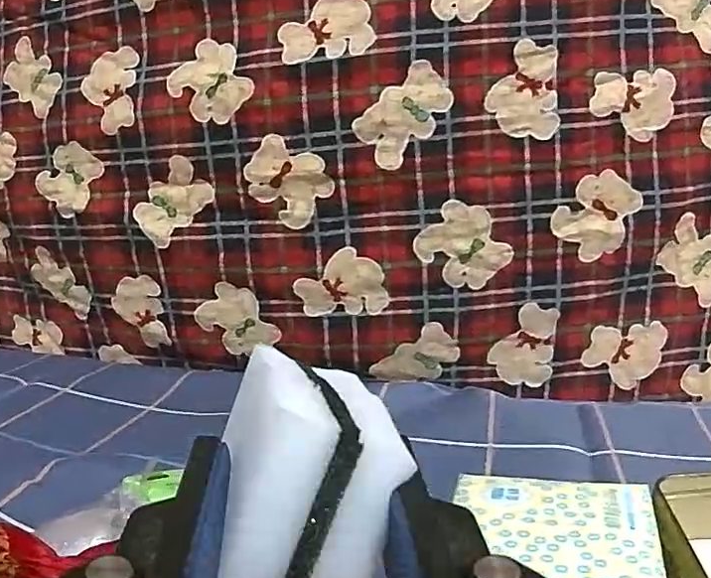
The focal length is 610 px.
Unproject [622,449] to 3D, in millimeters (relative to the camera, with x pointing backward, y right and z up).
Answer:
(-393, 191, -112)

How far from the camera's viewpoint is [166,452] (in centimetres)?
38.4

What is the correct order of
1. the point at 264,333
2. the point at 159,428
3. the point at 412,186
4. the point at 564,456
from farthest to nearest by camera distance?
the point at 264,333
the point at 412,186
the point at 159,428
the point at 564,456

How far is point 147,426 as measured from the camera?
428 mm

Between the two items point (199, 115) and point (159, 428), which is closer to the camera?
point (159, 428)

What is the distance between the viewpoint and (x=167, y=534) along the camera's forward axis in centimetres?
8.2

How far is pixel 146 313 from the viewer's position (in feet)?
1.769

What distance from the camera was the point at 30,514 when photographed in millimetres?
292

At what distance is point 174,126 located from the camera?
1.561ft

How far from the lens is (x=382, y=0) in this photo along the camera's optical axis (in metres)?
0.430

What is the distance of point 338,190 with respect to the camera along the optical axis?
0.474m

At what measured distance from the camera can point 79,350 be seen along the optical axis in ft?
1.927

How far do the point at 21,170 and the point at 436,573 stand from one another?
0.568 m

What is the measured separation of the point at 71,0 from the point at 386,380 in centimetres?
44.8

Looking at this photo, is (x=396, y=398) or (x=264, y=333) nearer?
(x=396, y=398)

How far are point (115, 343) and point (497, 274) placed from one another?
36.5 centimetres

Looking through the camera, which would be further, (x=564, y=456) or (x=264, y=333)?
(x=264, y=333)

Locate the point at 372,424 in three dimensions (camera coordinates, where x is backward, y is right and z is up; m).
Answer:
(-0.104, 0.003, -0.023)

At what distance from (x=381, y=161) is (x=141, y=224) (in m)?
0.215

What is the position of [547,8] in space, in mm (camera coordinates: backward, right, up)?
(-412, 149, 211)

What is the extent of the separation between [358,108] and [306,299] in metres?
0.161

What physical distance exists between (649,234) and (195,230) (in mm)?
376

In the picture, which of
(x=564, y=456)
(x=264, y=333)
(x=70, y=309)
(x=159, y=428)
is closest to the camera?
(x=564, y=456)
